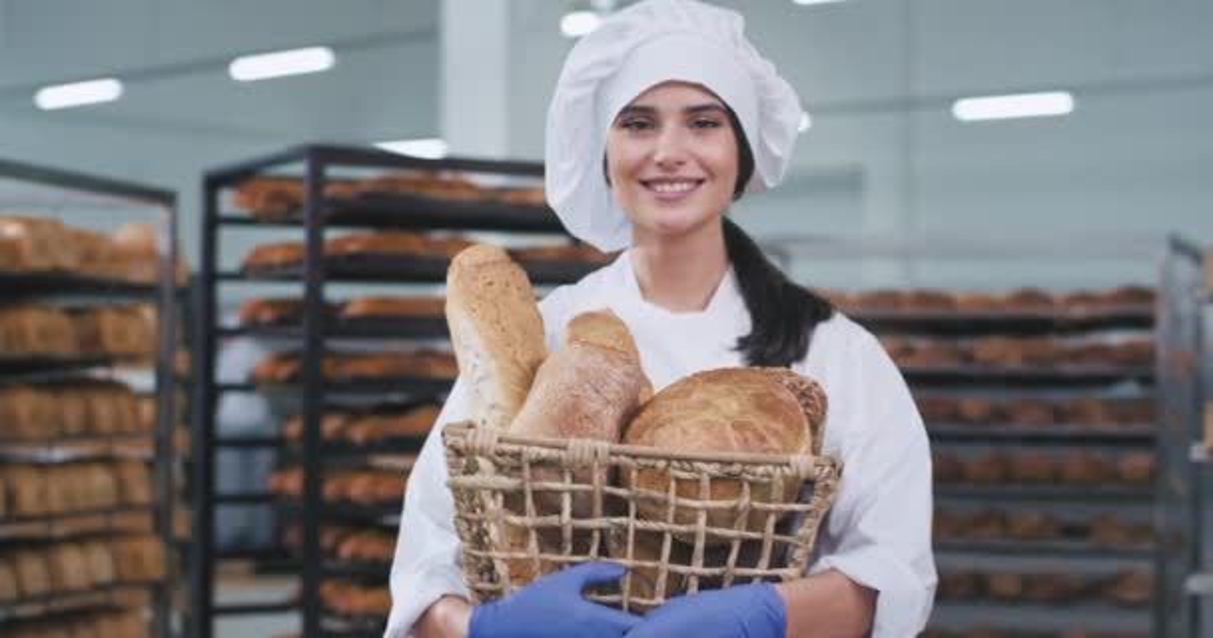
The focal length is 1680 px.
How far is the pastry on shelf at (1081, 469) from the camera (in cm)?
580.1
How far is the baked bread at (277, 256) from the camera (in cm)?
492.6
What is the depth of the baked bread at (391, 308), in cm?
491.4
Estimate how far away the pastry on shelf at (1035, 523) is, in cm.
590.2
